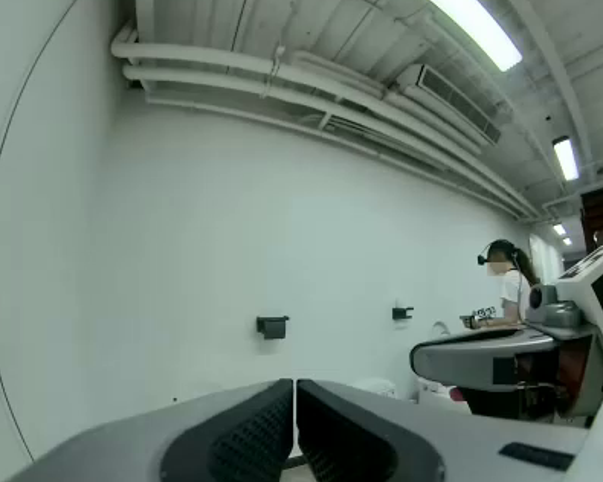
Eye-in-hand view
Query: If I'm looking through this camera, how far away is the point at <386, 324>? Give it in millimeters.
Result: 1729 millimeters
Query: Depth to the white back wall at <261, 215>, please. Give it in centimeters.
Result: 150.1 centimeters
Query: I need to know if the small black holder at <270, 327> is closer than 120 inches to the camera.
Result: yep
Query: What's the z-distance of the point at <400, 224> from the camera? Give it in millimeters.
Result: 2059 millimeters
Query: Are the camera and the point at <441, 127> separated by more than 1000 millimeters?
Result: yep
